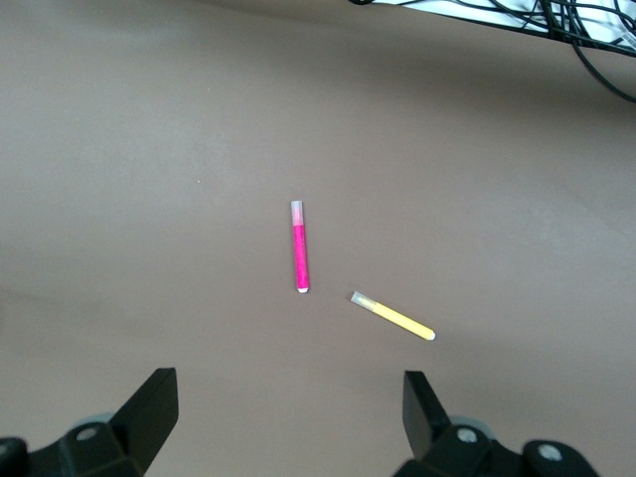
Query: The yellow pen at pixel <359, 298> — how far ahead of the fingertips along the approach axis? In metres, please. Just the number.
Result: 0.390
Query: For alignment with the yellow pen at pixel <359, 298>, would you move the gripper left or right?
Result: right
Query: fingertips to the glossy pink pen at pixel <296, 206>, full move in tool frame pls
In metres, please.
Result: left by 0.020; up by 0.062; forward by 0.402
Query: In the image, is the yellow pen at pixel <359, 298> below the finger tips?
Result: No.
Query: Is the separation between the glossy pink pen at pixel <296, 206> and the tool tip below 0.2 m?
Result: No.
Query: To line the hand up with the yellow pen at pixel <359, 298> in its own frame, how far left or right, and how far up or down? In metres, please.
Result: right by 0.071; down by 0.071
